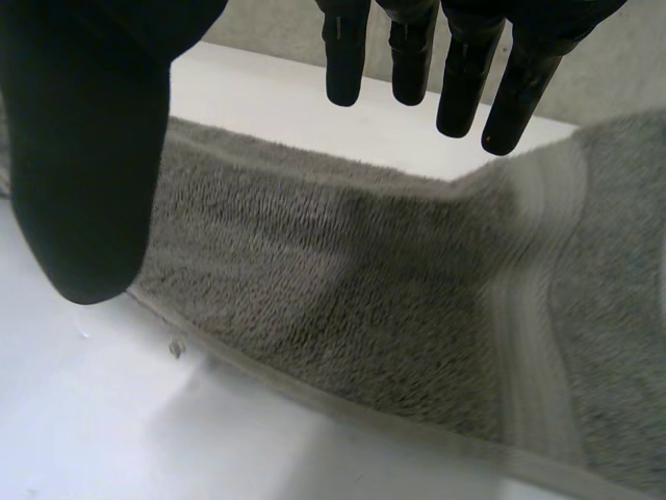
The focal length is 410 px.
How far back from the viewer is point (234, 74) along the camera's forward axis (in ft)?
2.10

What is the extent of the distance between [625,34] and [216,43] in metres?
0.68

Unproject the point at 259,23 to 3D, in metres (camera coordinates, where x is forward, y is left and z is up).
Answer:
(0.743, 0.127, 0.407)

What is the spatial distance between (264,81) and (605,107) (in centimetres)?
48.9

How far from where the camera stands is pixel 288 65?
0.70 meters

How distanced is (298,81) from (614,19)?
42.9 centimetres

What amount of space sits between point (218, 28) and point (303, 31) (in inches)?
7.55

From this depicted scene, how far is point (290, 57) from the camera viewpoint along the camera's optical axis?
74.3cm

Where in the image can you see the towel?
(364,314)

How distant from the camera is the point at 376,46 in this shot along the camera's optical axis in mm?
667

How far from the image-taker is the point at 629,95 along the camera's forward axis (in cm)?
54.4

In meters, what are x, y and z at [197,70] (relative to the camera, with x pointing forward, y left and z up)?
(0.646, 0.209, 0.279)

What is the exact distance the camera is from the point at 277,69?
67.2cm

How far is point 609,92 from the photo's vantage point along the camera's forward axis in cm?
55.2

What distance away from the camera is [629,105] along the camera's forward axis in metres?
0.55
